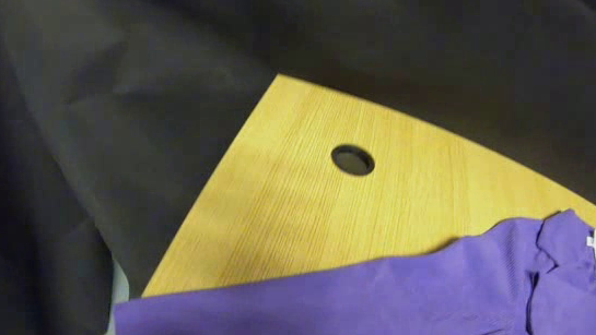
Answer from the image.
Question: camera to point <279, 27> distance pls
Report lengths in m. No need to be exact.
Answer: 0.46

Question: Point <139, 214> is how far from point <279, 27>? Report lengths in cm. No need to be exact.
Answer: 48

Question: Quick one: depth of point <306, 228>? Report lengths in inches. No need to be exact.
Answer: 13

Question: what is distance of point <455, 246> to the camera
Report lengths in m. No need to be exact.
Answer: 0.35

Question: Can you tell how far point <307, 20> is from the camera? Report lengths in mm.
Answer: 436

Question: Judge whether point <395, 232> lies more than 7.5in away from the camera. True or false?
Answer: True

